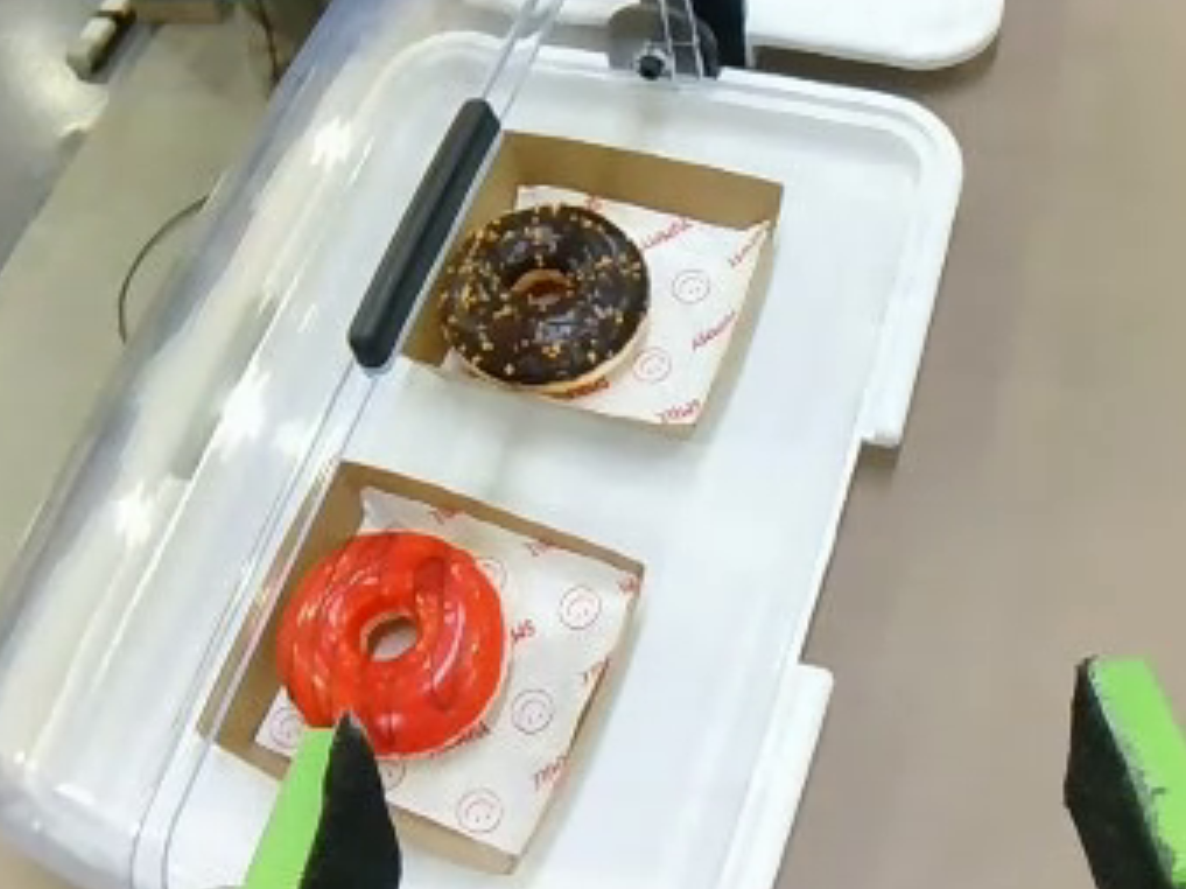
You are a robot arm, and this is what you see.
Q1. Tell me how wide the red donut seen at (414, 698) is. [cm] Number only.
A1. 9.1

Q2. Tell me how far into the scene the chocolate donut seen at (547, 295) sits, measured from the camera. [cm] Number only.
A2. 55.5

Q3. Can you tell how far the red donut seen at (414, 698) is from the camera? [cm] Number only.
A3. 46.1

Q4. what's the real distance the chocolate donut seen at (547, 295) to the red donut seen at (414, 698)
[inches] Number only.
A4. 7.4

